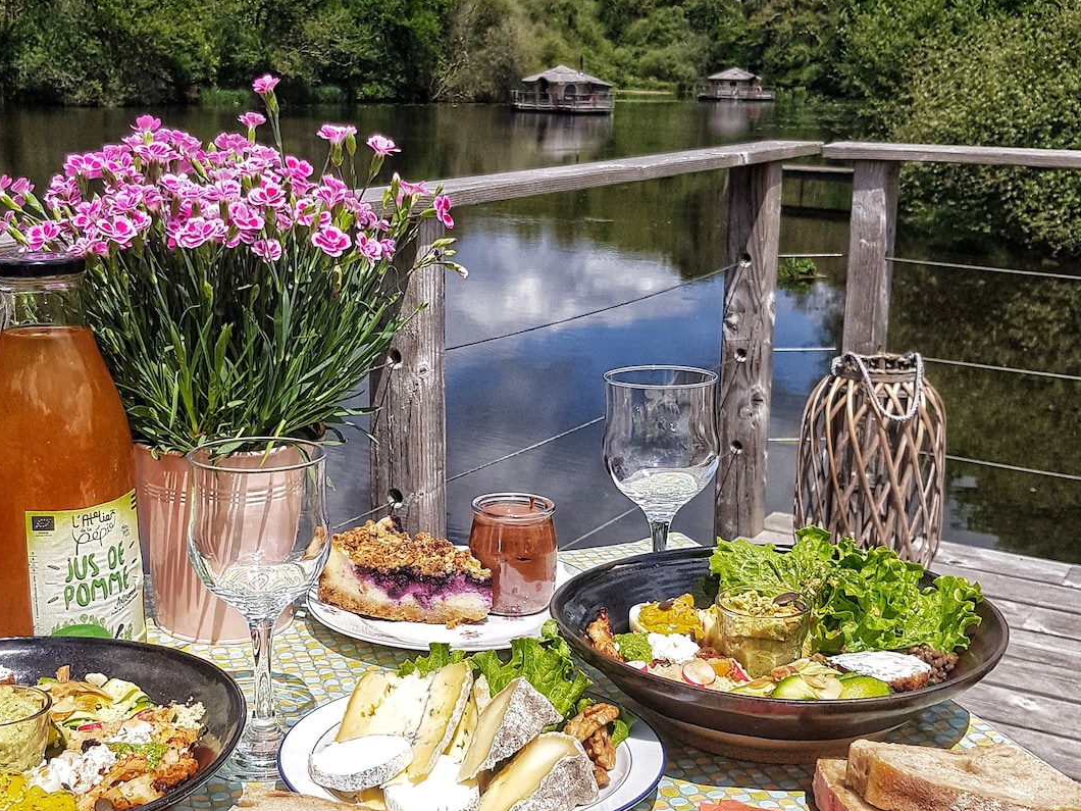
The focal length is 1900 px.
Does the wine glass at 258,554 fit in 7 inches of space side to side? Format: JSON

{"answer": true}

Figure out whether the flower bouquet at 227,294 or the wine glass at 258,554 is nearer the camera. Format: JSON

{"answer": "wine glass"}

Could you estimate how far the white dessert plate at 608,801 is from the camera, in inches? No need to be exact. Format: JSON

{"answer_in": 38}

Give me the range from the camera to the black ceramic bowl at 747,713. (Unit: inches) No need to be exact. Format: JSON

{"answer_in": 40}

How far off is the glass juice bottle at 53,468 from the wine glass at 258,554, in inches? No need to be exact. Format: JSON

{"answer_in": 7}

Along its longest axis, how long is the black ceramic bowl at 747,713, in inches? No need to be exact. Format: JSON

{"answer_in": 9}

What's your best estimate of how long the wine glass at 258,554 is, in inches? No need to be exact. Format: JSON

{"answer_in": 7}

